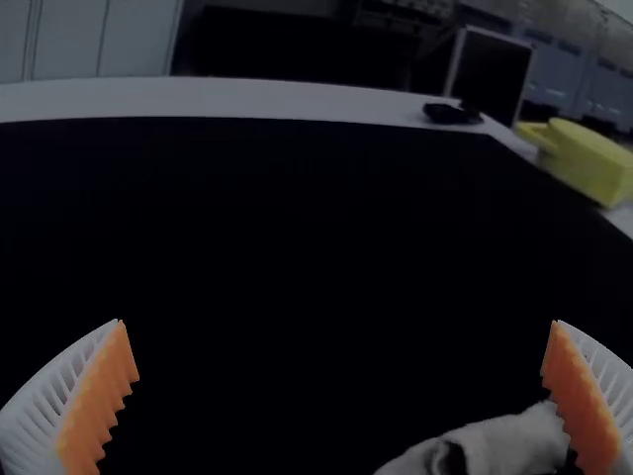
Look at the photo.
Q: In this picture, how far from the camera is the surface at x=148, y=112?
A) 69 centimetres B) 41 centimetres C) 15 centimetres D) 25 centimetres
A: A
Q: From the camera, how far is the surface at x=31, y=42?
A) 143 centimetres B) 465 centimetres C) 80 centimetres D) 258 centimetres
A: D
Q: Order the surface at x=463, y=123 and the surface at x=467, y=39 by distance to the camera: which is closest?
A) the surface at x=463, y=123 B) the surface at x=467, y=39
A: A
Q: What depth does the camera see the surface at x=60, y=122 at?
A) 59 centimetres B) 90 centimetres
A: A
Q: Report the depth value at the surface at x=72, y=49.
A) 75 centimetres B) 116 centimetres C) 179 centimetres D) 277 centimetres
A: D
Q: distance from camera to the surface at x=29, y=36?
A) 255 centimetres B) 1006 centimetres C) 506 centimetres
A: A
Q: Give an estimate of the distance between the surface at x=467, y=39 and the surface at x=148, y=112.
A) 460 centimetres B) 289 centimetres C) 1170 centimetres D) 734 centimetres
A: B
